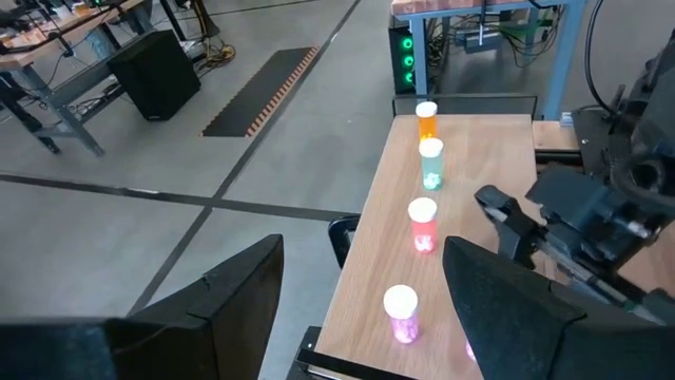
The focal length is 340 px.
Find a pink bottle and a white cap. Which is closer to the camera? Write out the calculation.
Pink bottle: pixel (423, 207), depth ≈ 33.2 cm
White cap: pixel (399, 296), depth ≈ 27.2 cm
Compare the depths: 27.2 < 33.2
Closer to the camera: white cap
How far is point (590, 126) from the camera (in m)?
0.61
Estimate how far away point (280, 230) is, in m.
1.83
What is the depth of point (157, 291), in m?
1.72
